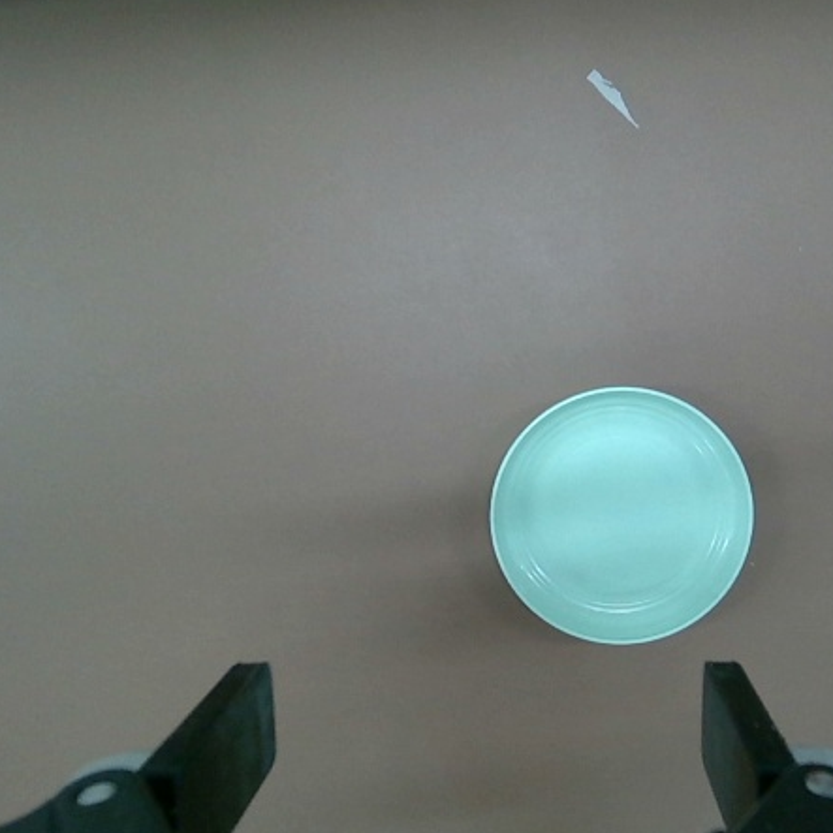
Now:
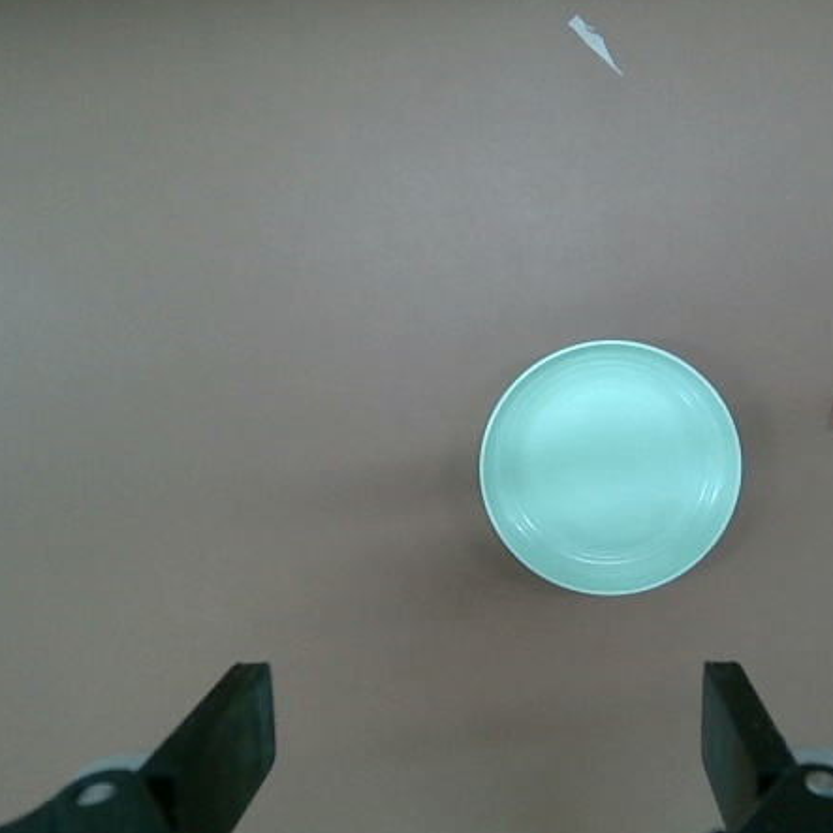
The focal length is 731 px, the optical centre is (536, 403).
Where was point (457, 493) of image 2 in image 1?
[466, 538]
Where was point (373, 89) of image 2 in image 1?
[393, 136]
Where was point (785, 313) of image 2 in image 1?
[796, 362]
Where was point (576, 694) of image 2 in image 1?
[582, 746]
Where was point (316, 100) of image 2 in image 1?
[337, 145]
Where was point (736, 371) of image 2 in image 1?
[747, 419]
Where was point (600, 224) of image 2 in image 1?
[615, 272]
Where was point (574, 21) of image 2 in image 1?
[592, 75]
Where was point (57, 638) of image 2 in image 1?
[51, 681]
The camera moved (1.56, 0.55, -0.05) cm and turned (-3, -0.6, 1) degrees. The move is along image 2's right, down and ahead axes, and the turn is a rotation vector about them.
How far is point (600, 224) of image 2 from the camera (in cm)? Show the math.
Same point in image 1: (615, 272)
Lens distortion: small
Without the rotation = (615, 272) rotated by (3, 0.6, -1) degrees = (621, 230)
Disparity in x = 621 - 600 = 21 px
Pixels from centre = 621 - 536 = 85 px
Depth = (focal length * move right - pixels from centre * move ahead) / disparity = (731 * 1.56 - 85 * (-0.05)) / 21 = (1140.36 - (-4.25)) / 21 = 1144.61 / 21 = 54.5 cm
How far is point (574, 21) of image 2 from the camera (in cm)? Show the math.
Same point in image 1: (592, 75)
Lens distortion: small
Without the rotation = (592, 75) rotated by (3, 0.6, -1) degrees = (595, 27)
Disparity in x = 595 - 574 = 21 px
Pixels from centre = 595 - 536 = 59 px
Depth = (focal length * move right - pixels from centre * move ahead) / disparity = (731 * 1.56 - 59 * (-0.05)) / 21 = (1140.36 - (-2.95)) / 21 = 1143.31 / 21 = 54.4 cm
